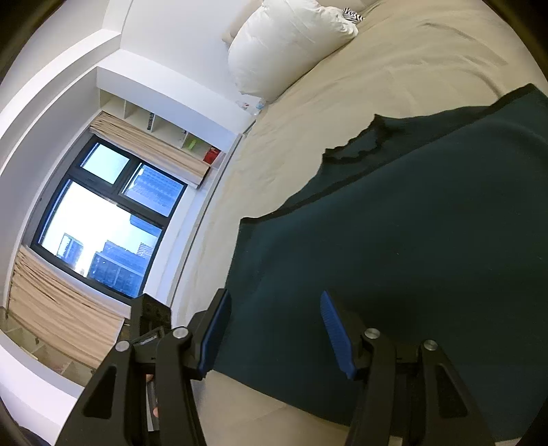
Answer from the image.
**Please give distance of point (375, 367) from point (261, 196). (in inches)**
17 in

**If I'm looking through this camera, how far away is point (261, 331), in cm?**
24 cm

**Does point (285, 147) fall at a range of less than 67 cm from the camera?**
yes

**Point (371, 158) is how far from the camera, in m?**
0.22 m

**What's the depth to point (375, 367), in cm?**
6 cm

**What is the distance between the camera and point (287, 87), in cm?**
88 cm

